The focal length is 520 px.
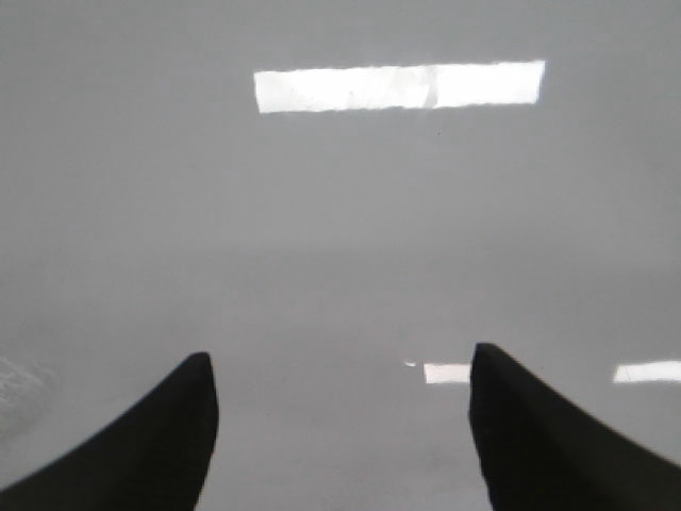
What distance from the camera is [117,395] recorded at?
1.011 ft

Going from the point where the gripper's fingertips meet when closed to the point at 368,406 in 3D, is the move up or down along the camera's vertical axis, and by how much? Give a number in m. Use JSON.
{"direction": "down", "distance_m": 0.062}

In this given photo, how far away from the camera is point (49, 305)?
0.32m

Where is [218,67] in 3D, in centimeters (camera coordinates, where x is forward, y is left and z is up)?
(33.0, 7.9, 11.1)

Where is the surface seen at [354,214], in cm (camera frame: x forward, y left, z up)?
(31.7, -0.6, 1.8)

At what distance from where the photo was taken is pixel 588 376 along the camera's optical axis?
304 millimetres

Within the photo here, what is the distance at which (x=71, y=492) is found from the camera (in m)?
0.07

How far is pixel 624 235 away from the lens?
313 mm

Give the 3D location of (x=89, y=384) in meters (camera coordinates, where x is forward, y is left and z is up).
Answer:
(0.309, 0.150, -0.083)

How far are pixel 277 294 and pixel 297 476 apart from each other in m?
0.10

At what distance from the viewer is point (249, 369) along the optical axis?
12.12 inches

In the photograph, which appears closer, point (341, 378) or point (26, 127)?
point (341, 378)

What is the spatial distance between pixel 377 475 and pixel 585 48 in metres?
0.29

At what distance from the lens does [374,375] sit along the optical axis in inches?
12.04

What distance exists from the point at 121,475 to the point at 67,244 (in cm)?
28.7

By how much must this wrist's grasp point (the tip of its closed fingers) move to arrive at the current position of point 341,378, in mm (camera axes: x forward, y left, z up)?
(189, 3, -47)

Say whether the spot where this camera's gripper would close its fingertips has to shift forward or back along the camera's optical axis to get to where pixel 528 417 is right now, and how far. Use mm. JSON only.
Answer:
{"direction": "back", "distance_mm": 32}

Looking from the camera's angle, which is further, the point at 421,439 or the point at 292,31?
the point at 292,31

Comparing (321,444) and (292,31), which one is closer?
(321,444)

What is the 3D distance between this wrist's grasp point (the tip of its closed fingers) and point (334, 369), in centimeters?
19.4

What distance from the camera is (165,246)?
0.32 metres

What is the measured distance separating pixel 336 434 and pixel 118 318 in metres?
0.15

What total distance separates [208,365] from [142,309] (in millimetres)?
225

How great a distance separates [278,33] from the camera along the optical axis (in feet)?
1.09

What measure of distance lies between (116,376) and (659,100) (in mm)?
367
